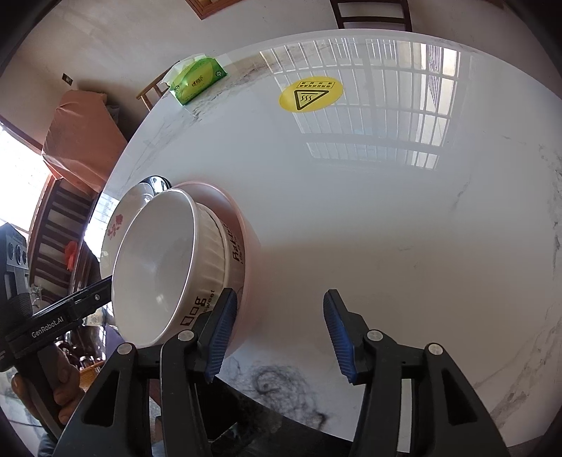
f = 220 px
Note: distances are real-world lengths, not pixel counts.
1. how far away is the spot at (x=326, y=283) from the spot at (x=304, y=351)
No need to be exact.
0.06 metres.
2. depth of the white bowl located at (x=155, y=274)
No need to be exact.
0.16 metres.
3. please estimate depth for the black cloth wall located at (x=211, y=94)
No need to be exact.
Not found.
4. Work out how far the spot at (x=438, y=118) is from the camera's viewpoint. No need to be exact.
0.17 metres.
